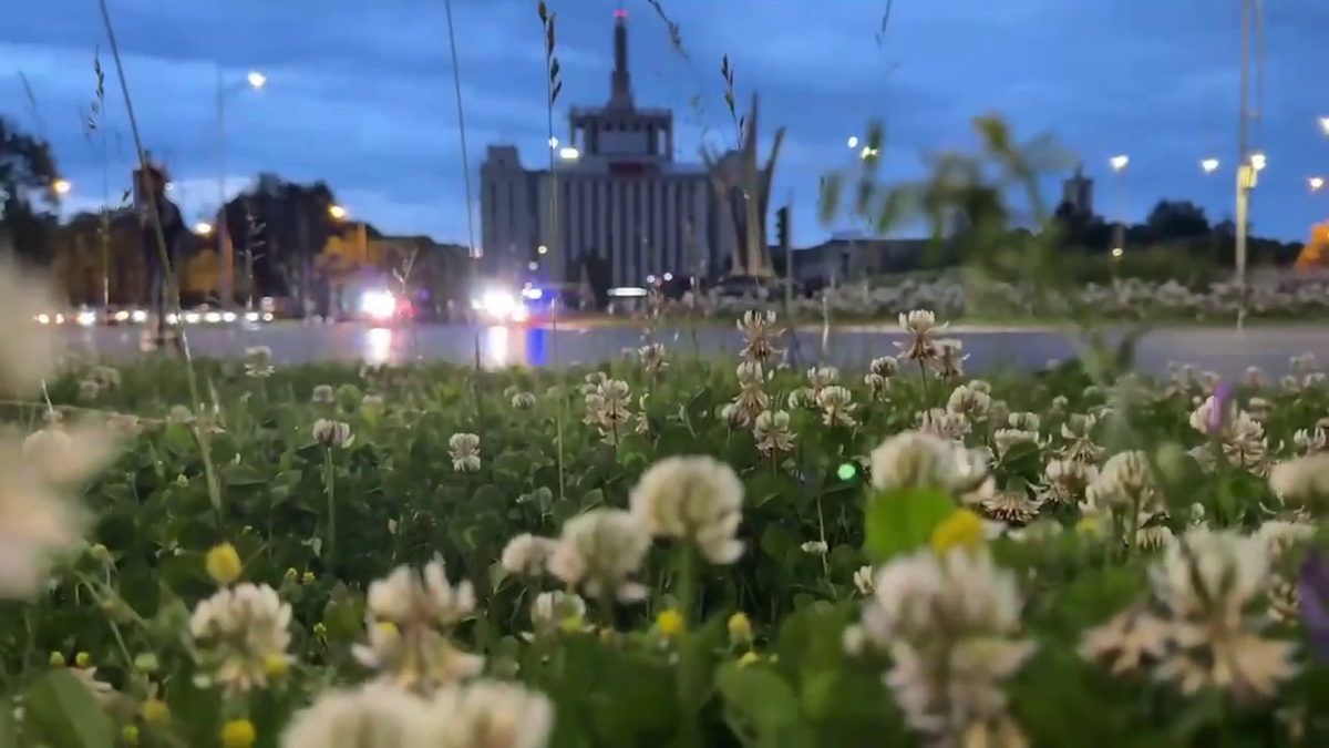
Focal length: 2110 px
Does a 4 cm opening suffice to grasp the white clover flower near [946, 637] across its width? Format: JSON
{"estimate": true}
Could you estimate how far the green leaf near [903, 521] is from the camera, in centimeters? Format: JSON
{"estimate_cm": 29.2}
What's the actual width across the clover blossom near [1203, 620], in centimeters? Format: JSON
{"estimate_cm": 2.3}
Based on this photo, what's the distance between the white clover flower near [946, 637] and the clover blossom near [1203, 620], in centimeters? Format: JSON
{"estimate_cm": 3.6}
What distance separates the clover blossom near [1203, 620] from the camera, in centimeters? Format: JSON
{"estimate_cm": 25.0}
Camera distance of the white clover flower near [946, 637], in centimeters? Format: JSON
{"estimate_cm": 23.5}
